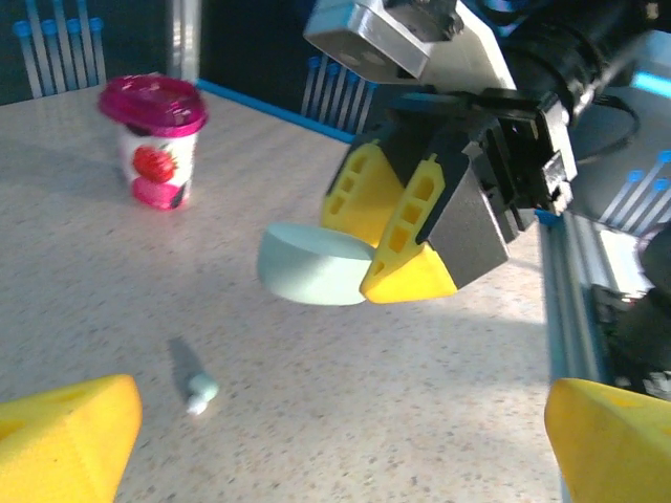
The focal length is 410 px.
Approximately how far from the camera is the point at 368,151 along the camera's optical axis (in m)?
0.205

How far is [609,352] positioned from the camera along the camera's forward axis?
1.305 feet

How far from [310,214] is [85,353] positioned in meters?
0.274

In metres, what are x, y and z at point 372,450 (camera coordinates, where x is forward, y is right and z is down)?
(0.270, 0.025, 0.132)

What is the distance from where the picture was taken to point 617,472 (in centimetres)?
7.0

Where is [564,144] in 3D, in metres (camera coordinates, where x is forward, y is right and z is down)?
(0.164, 0.093, -0.043)

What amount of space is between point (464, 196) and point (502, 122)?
3.6 cm

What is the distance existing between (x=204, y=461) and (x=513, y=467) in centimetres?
20.7

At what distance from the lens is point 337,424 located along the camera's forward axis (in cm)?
27.8

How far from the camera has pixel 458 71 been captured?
176 millimetres

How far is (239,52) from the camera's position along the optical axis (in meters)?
0.739

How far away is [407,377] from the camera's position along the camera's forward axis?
1.061 ft

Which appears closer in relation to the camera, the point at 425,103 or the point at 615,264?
the point at 425,103

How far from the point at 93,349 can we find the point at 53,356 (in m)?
0.023

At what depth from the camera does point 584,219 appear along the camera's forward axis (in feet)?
2.150

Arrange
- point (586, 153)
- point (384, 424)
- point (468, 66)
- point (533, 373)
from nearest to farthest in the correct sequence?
point (468, 66), point (384, 424), point (533, 373), point (586, 153)

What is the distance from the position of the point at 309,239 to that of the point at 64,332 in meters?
0.222

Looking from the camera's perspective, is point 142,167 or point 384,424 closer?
point 384,424

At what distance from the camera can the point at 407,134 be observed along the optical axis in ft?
0.668

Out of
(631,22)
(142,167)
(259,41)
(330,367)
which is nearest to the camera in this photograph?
(631,22)

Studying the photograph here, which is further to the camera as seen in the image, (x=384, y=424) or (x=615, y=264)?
(x=615, y=264)

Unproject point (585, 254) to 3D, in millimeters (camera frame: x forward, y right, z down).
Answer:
(562, 347, 4)

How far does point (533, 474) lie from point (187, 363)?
255 mm
